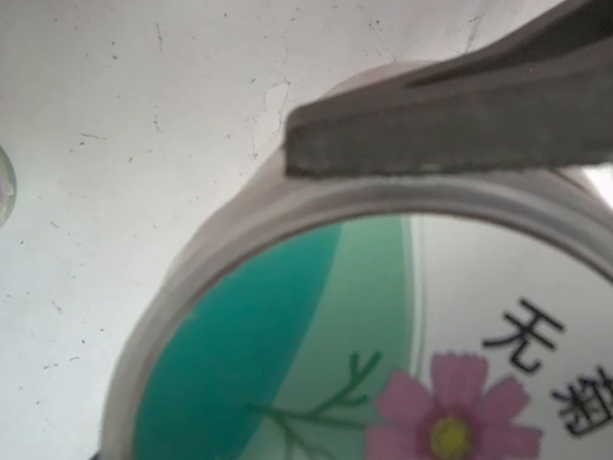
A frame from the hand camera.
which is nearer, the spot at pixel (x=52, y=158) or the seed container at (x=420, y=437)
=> The seed container at (x=420, y=437) is in front.
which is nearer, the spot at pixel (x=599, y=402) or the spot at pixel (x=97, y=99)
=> The spot at pixel (x=599, y=402) is in front.
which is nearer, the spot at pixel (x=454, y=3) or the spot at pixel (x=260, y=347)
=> The spot at pixel (x=260, y=347) is in front.
